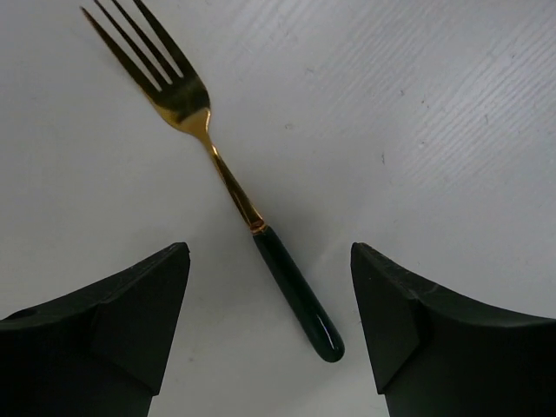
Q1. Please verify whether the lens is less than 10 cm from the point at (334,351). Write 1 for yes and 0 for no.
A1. 0

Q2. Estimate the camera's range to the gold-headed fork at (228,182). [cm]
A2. 15.7 cm.

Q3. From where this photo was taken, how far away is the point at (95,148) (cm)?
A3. 15.4 cm.

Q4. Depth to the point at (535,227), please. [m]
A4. 0.167 m.

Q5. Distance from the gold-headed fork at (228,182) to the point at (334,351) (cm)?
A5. 10.4 cm.

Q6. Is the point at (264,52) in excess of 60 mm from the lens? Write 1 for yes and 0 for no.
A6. 1

